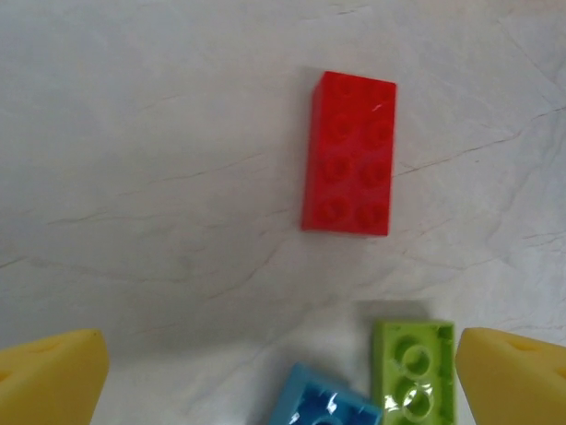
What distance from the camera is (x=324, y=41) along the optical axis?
0.164 m

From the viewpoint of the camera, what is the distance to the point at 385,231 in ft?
0.464

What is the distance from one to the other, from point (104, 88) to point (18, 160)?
4.3 cm

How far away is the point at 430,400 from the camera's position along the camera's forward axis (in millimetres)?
144

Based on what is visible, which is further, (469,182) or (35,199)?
(469,182)

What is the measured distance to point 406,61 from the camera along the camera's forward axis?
171mm

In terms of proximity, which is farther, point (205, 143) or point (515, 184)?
point (515, 184)

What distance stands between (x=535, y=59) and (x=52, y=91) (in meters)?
0.227

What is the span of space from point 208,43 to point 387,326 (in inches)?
5.52

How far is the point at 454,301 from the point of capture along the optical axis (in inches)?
6.43

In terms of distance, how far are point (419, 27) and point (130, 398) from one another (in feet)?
0.677

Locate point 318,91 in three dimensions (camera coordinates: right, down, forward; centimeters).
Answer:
(1.5, -5.0, 15.1)

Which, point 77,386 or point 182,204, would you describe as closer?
point 77,386

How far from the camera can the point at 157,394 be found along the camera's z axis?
0.138m

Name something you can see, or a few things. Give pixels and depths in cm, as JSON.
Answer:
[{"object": "lime lego", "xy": [412, 380], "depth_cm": 14.7}, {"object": "red studded lego", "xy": [348, 166], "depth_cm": 14.1}, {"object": "blue lego", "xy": [321, 416], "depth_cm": 12.5}, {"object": "tabletop", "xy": [155, 127], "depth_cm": 14.7}]

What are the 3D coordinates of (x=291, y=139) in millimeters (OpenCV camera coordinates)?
(4, -32, 157)

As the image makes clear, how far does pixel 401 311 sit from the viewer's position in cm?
15.8

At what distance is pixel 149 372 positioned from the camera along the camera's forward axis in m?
0.138
